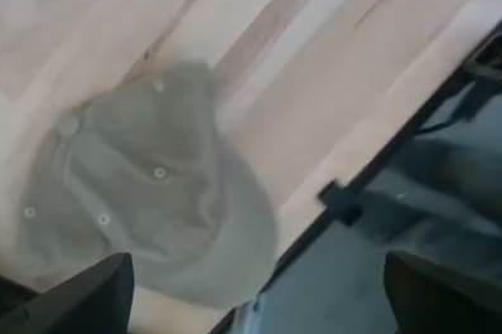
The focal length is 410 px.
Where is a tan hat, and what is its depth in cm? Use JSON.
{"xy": [144, 190], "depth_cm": 29.3}
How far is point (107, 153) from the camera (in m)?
0.29
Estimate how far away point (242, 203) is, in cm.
34.0
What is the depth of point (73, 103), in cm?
29.0
